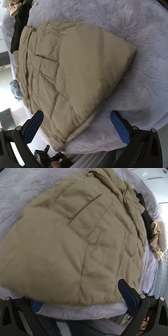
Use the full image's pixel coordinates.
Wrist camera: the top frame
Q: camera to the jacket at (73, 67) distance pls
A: roughly 10.2 centimeters
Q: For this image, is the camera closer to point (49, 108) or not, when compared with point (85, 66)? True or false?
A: false
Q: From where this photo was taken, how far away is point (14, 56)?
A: roughly 33.4 centimeters
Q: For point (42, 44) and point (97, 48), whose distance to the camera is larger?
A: point (42, 44)
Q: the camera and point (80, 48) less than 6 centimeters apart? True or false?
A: false
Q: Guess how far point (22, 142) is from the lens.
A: roughly 3.8 centimeters
